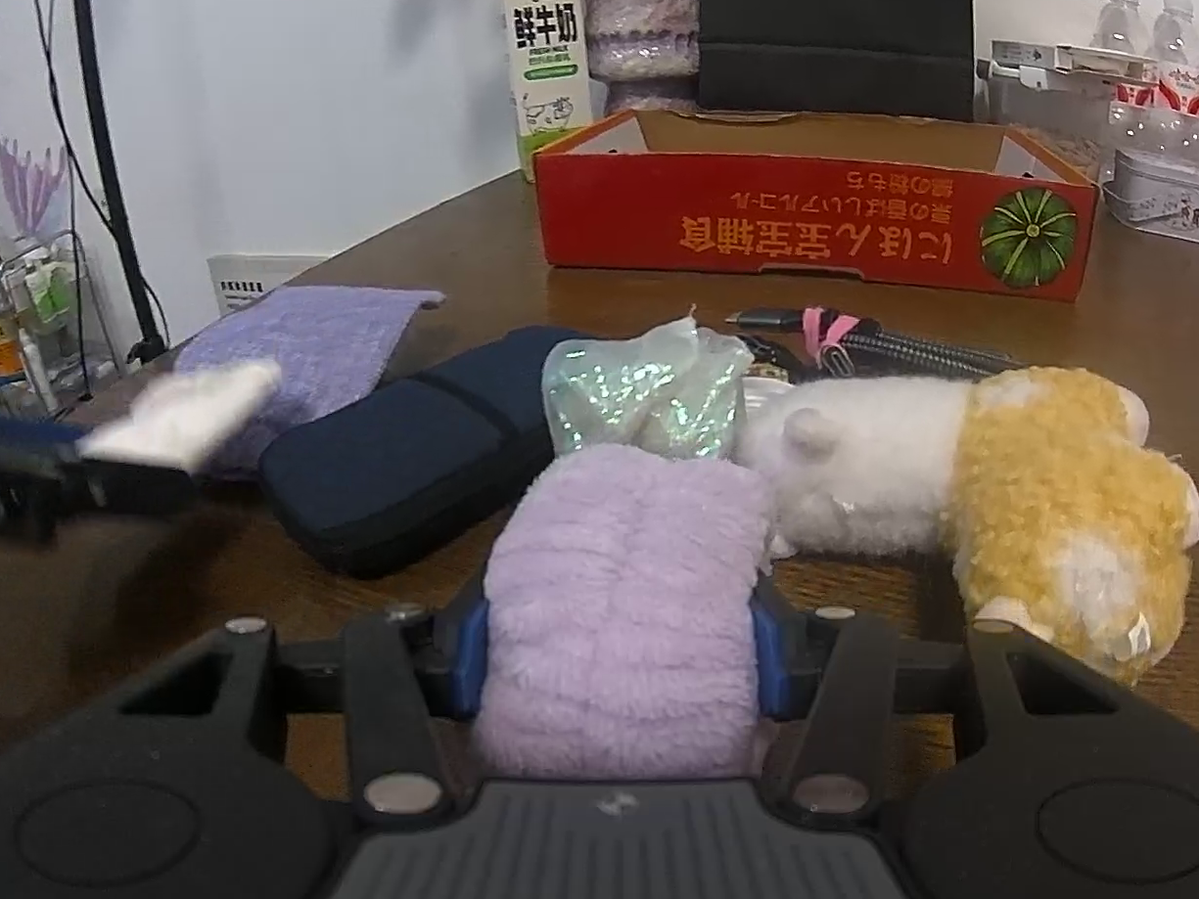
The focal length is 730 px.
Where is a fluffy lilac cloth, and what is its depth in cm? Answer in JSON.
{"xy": [625, 566], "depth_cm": 11.2}
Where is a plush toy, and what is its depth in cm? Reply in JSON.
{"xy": [1028, 473], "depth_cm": 13.9}
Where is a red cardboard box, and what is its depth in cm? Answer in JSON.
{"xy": [870, 196], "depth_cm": 36.7}
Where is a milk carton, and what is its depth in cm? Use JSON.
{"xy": [544, 15], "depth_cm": 61.0}
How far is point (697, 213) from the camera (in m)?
0.40
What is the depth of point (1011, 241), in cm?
35.5
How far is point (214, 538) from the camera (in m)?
0.23
